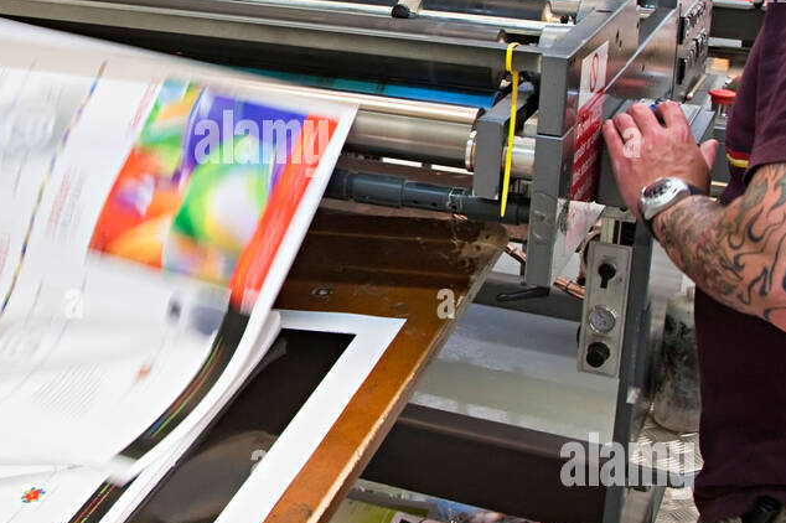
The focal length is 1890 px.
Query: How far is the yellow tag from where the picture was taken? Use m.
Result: 1.77
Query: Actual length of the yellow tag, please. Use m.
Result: 0.16
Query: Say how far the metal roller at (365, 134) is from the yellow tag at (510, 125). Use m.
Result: 0.16
